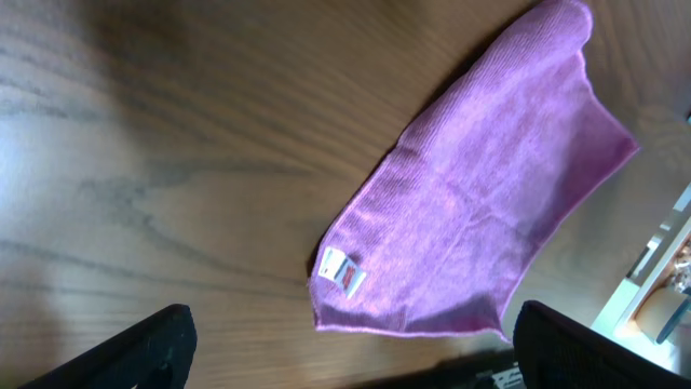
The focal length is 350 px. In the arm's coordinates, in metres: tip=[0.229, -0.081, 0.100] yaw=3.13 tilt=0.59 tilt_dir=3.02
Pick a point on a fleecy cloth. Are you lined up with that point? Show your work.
Fleecy cloth: pixel (498, 161)
Spot straight below the gripper: (224, 169)
Offset right in the image ≈ 0.228 m
Offset up in the image ≈ -0.049 m, ignoring height (the point only appears above the landing spot because of the viewpoint)
Image right, in the arm's axes = (cos(yaw), sin(yaw)) = (cos(3.13), sin(3.13)) = (-1.000, 0.012)
Image up, in the arm's axes = (-sin(yaw), cos(yaw)) = (-0.012, -1.000)
Move = offset right * image right + offset up * image up = 0.228 * (-1.000, 0.012) + (-0.049) * (-0.012, -1.000) = (-0.227, 0.052) m
Target = tip + move = (0.229, -0.081) + (-0.227, 0.052) = (0.002, -0.029) m
Distance to move = sqrt((-0.227)^2 + 0.052^2) = 0.233 m
Lined up (within 0.02 m)? 0.233 >= 0.02, so no
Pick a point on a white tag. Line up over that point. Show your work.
White tag: pixel (339, 269)
Spot straight below the gripper: (224, 169)
Offset right in the image ≈ 0.066 m
Offset up in the image ≈ -0.096 m
Image right, in the arm's axes = (cos(yaw), sin(yaw)) = (cos(3.13), sin(3.13)) = (-1.000, 0.012)
Image up, in the arm's axes = (-sin(yaw), cos(yaw)) = (-0.012, -1.000)
Move = offset right * image right + offset up * image up = 0.066 * (-1.000, 0.012) + (-0.096) * (-0.012, -1.000) = (-0.065, 0.097) m
Target = tip + move = (0.229, -0.081) + (-0.065, 0.097) = (0.164, 0.016) m
Distance to move = sqrt((-0.065)^2 + 0.097^2) = 0.117 m
Lined up before the move (within 0.02 m)? 0.117 >= 0.02, so no
